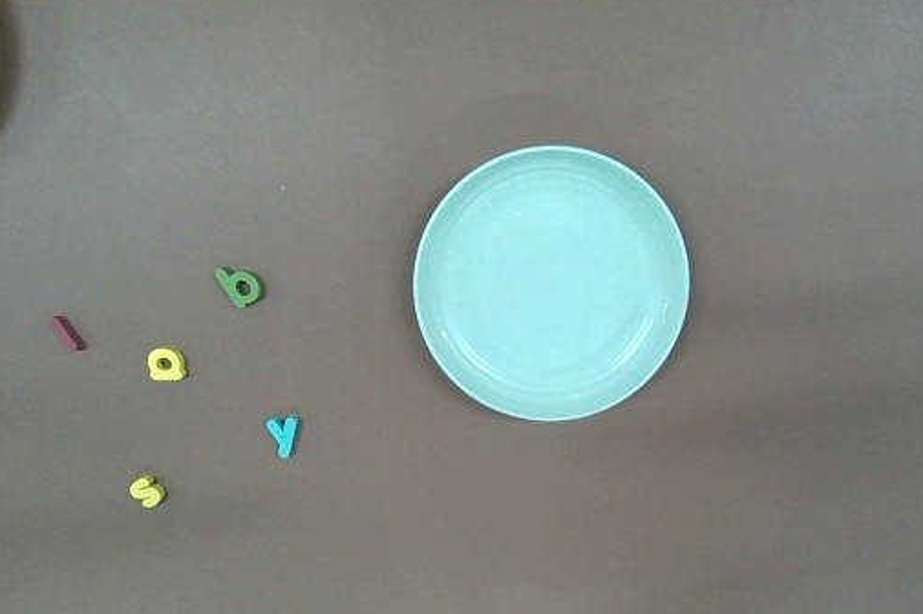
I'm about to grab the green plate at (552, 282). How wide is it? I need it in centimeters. 19.9 cm
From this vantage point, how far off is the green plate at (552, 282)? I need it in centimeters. 52.9 cm
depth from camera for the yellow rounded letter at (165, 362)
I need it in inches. 21.4 in
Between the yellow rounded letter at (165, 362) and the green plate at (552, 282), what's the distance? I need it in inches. 12.0 in
